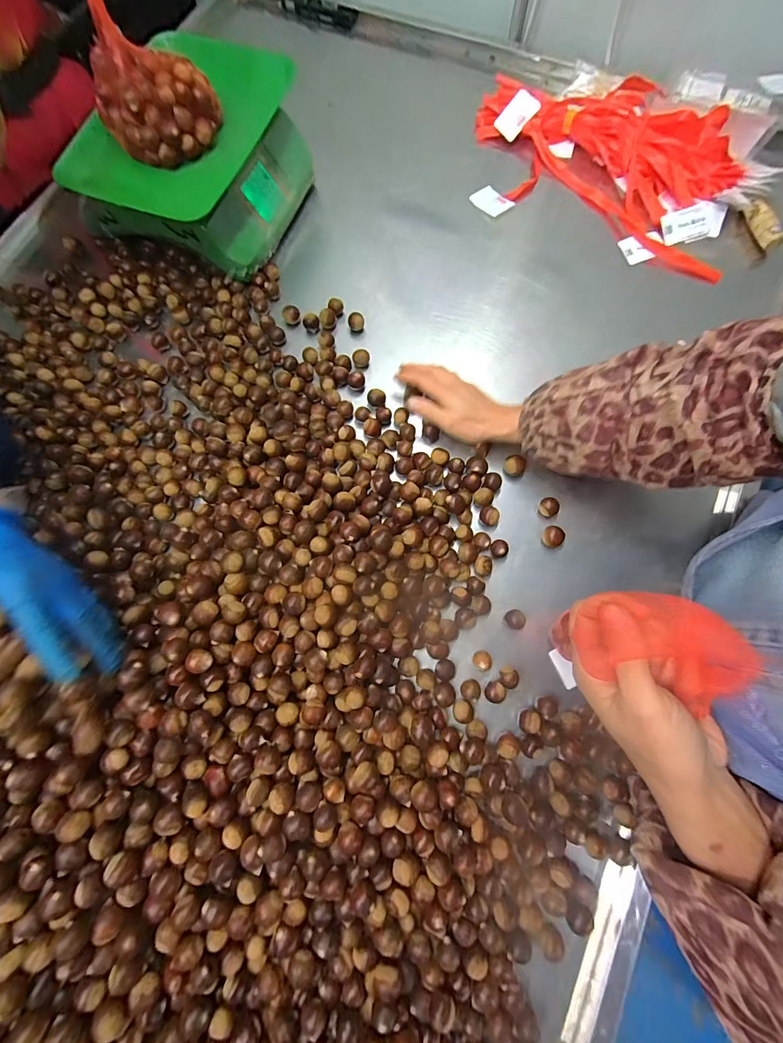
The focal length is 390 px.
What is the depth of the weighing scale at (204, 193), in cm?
54.1
